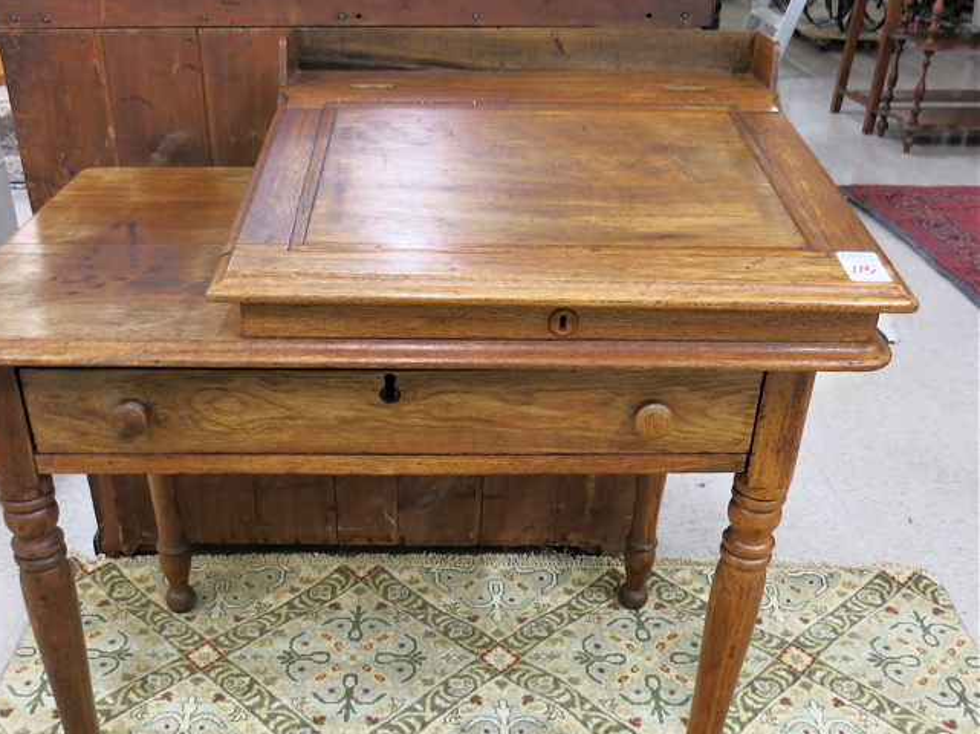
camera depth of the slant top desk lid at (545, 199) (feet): 5.5
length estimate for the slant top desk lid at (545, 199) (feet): 2.2
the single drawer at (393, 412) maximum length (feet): 2.6
